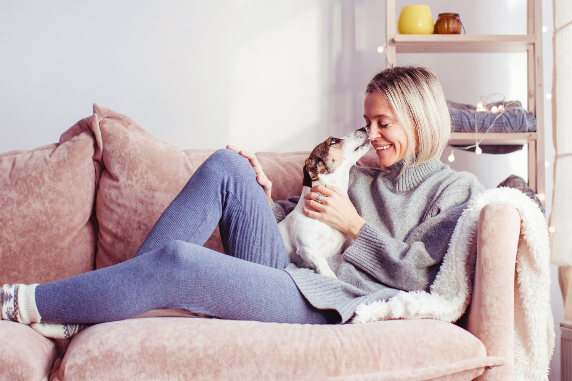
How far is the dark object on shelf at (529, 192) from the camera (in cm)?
191.4
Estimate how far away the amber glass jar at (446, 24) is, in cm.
200.8
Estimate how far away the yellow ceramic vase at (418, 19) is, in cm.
200.8
